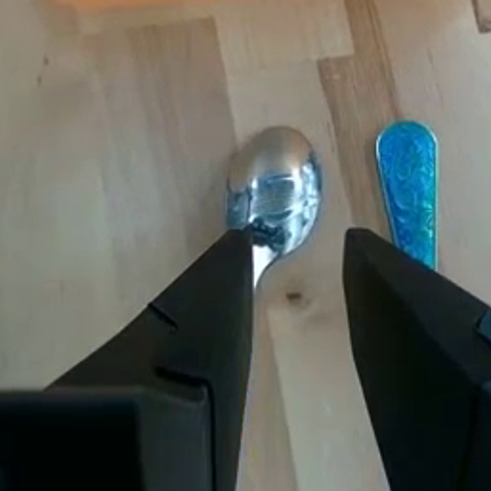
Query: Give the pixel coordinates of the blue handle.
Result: x=407, y=190
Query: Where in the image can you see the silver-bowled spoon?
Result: x=276, y=184
